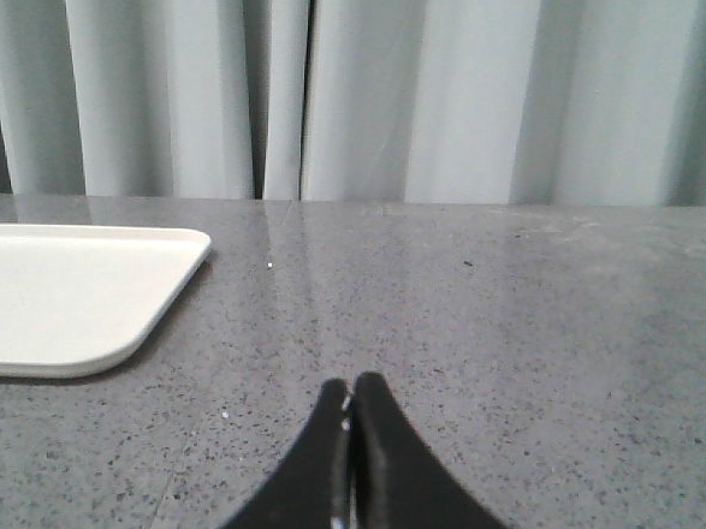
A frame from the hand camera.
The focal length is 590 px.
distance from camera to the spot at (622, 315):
15.8 inches
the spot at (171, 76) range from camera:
24.7 inches
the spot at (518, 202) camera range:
26.3 inches
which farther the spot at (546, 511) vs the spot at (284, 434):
the spot at (284, 434)
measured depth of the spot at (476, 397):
12.0 inches
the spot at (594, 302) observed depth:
16.5 inches
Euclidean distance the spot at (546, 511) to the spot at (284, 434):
4.5 inches
